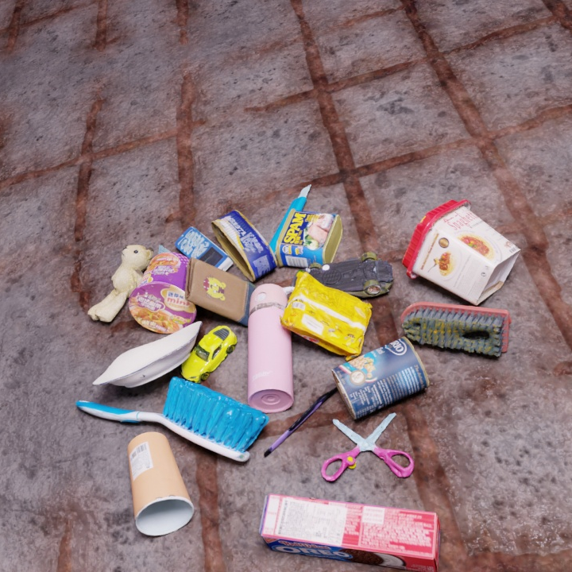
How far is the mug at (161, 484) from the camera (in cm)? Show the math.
Edge pixels: (134, 437), (171, 532)
True size ≈ 13.9 cm
Apparent size = √((171 − 134)² + (532 − 437)²) = 102 px
Focal length ≈ 730 px
Depth = focal length × true size / apparent size = 730 × 13.9 / 102 = 99.5 cm
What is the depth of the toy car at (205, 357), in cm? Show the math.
Edge pixels: (231, 329), (184, 378)
True size ≈ 10.6 cm
Apparent size = √((231 − 184)² + (378 − 329)²) = 68 px
Depth = focal length × true size / apparent size = 730 × 10.6 / 68 = 113.8 cm
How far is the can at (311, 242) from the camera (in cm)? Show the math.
Edge pixels: (271, 242), (340, 242)
True size ≈ 11.3 cm
Apparent size = 340 − 271 = 69 px
Depth = focal length × true size / apparent size = 730 × 11.3 / 69 = 119.6 cm
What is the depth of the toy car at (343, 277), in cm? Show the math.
Edge pixels: (315, 278), (389, 262)
True size ≈ 11.8 cm
Apparent size = √((389 − 315)² + (278 − 262)²) = 76 px
Depth = focal length × true size / apparent size = 730 × 11.8 / 76 = 113.3 cm
